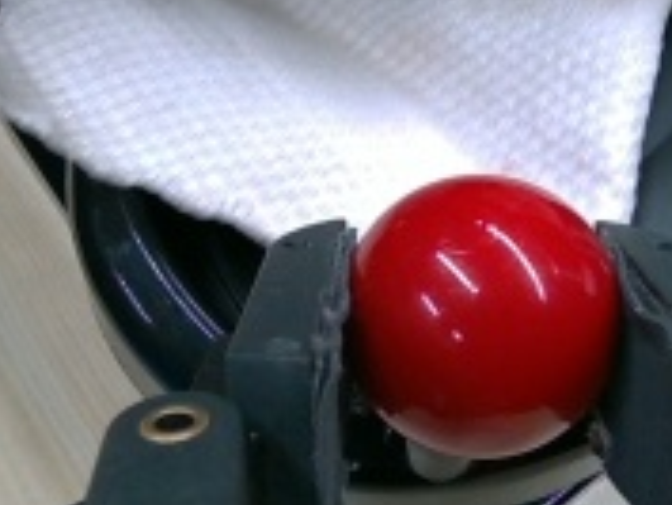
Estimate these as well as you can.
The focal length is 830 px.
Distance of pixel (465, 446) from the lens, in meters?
The camera is 0.079 meters from pixel (465, 446).
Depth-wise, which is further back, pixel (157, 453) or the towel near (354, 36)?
The towel near (354, 36) is deeper.
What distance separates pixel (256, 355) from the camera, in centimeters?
It's 7.2 centimeters away.
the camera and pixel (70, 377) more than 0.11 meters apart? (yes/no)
Yes.
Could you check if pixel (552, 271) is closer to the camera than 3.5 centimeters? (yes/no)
No.
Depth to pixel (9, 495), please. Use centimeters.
Depth: 21.9 centimeters.
